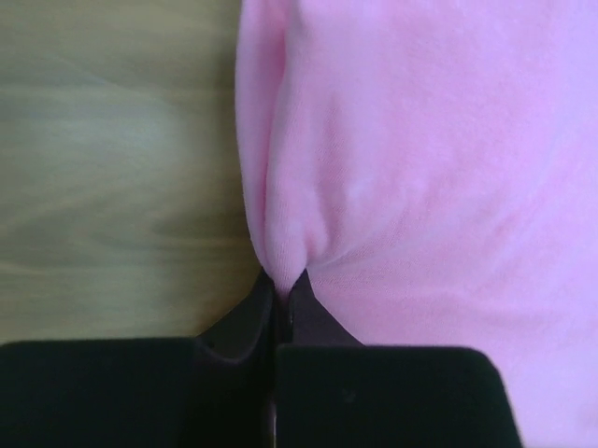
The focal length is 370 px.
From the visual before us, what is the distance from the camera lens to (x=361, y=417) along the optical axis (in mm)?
30

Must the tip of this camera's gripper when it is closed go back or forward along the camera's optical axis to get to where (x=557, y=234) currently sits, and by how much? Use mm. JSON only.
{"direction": "forward", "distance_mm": 27}

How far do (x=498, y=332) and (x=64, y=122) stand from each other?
20.8 cm

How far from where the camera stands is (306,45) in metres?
0.131

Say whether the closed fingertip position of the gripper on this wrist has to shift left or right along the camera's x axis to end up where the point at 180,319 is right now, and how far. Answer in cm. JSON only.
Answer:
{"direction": "left", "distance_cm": 4.5}

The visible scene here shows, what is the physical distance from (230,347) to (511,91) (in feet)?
0.510

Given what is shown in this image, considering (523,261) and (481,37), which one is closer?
(481,37)

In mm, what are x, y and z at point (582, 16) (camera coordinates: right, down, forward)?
(119, -90, 153)

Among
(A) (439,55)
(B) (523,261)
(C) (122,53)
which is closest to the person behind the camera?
(C) (122,53)

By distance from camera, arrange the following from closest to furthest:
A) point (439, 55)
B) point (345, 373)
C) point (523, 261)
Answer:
1. point (345, 373)
2. point (439, 55)
3. point (523, 261)

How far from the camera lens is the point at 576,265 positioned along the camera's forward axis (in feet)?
0.600

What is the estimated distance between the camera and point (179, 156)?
5.40 inches

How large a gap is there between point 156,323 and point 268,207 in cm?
7.1

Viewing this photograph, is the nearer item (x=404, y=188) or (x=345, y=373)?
(x=345, y=373)

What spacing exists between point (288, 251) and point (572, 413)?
19.8 centimetres

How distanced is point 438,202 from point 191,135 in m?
0.104

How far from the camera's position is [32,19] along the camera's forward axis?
11.7 centimetres

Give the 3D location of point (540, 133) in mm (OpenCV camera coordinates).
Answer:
(107, -43, 161)

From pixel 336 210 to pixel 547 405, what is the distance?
0.169 meters

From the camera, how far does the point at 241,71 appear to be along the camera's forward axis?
13.2 cm

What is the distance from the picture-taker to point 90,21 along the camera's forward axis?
0.393ft

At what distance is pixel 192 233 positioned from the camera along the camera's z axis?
14.6cm

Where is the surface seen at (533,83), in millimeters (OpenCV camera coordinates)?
(100, -62, 156)

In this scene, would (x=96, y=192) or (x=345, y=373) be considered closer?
(x=345, y=373)

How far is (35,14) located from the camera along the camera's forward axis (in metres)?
0.116

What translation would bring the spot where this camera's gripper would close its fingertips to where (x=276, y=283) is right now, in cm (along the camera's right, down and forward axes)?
(-0.2, -0.1, -2.7)

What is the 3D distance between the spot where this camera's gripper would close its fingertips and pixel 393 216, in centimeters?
5.0
